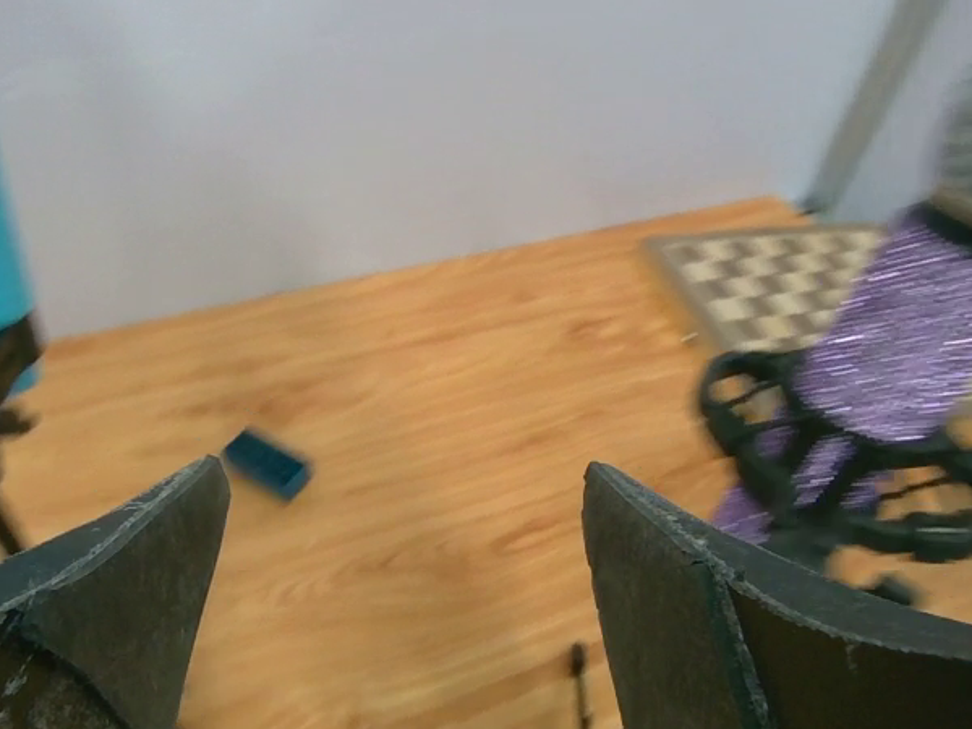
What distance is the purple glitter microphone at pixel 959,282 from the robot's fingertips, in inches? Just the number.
6.1
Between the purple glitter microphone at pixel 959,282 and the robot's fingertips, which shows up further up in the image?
the purple glitter microphone at pixel 959,282
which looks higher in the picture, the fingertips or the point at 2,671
the fingertips
